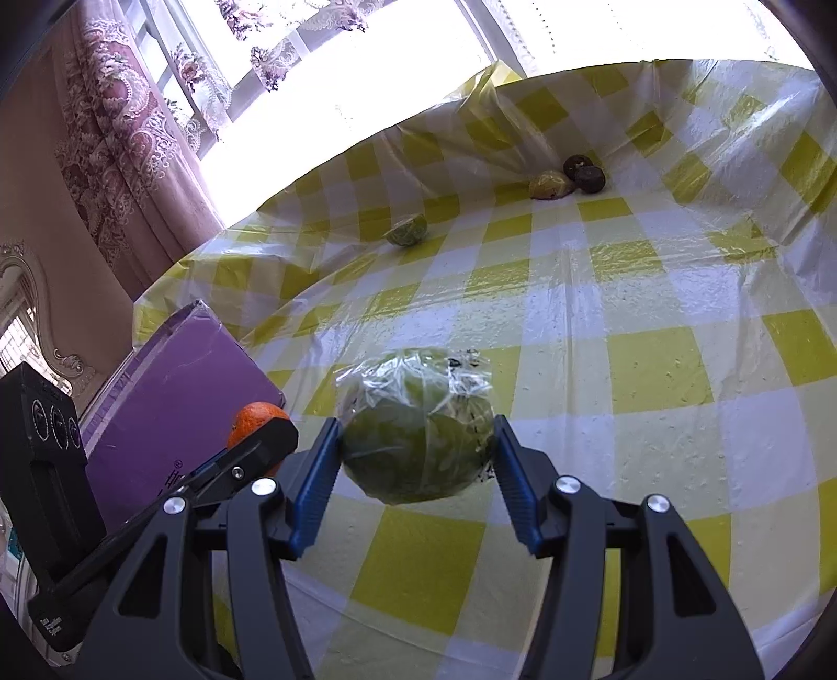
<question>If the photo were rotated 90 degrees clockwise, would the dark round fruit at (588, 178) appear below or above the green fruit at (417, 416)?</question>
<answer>below</answer>
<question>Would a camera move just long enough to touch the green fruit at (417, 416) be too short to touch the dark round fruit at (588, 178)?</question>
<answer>yes</answer>
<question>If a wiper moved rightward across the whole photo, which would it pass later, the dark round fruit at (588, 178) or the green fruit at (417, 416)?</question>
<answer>the dark round fruit</answer>
